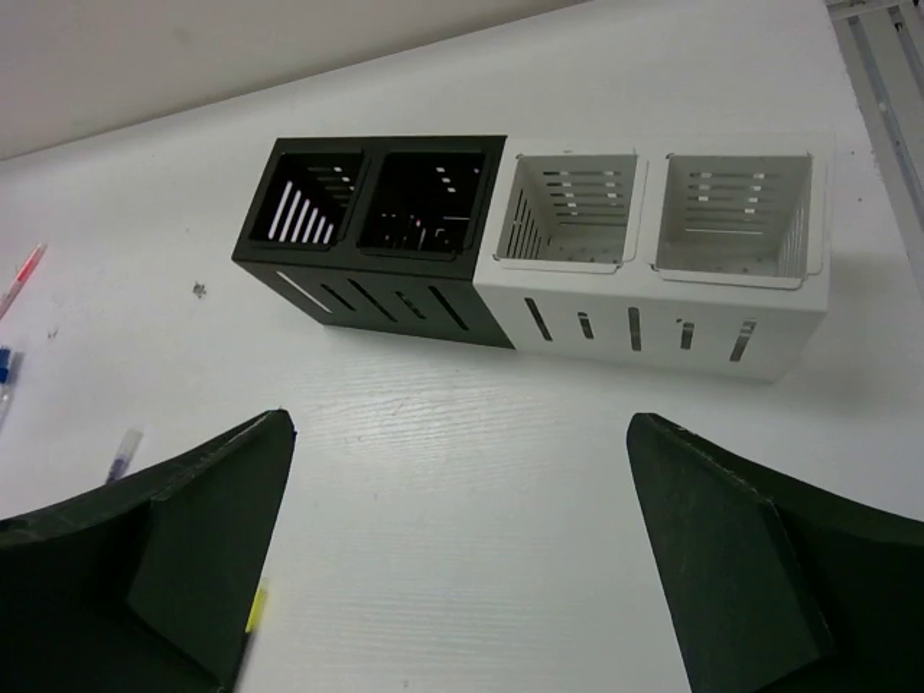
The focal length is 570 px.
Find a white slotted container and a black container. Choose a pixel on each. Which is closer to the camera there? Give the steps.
White slotted container: pixel (646, 251), depth: about 31.3 cm
Black container: pixel (364, 227), depth: about 38.3 cm
Compare the depths: 31.3 < 38.3
Closer: white slotted container
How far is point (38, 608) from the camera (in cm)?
6.2
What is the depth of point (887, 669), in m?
0.061
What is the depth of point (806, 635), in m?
0.071
